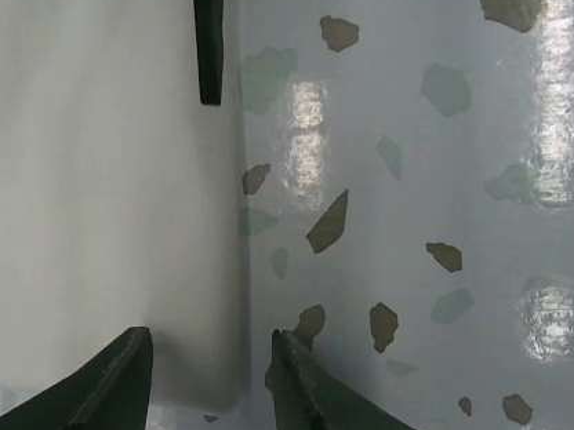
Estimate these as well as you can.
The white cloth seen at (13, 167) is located 87 millimetres from the end effector's fingertips.
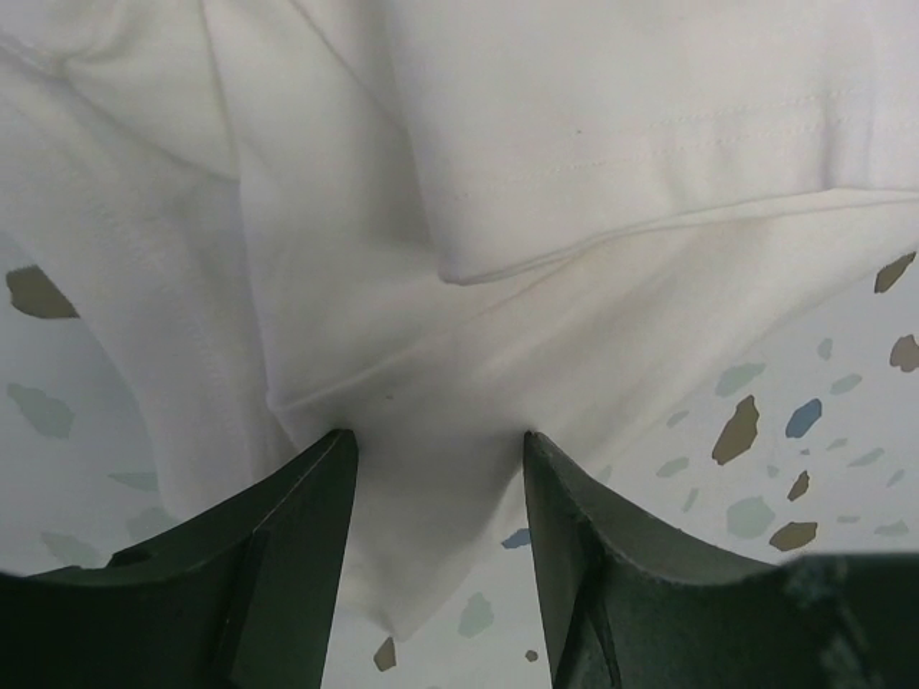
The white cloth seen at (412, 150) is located 73 millimetres from the end effector's fingertips.
